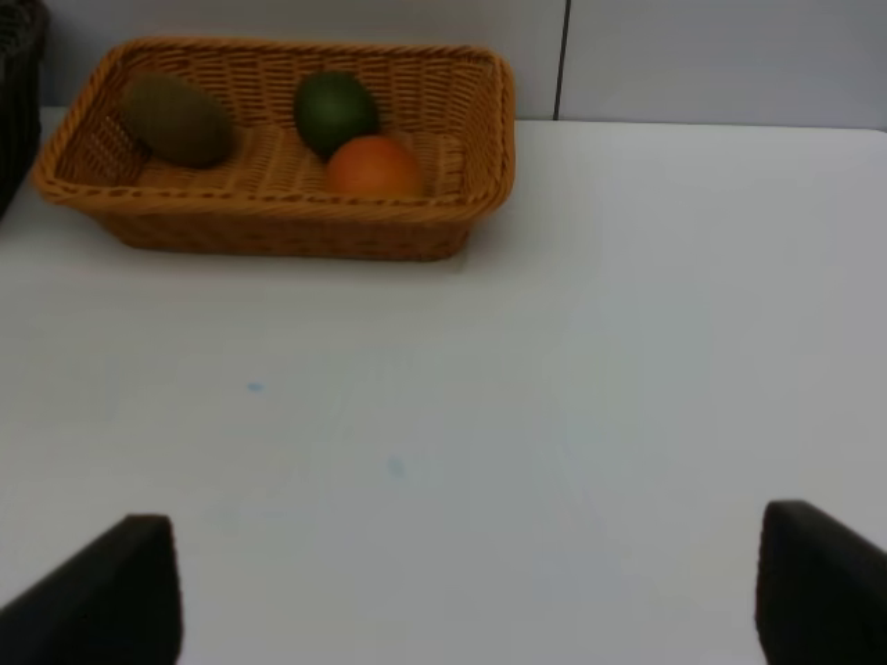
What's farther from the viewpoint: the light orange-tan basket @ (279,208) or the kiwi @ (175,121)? kiwi
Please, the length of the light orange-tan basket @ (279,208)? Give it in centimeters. 29.7
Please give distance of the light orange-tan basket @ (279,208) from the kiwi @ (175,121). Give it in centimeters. 14.3
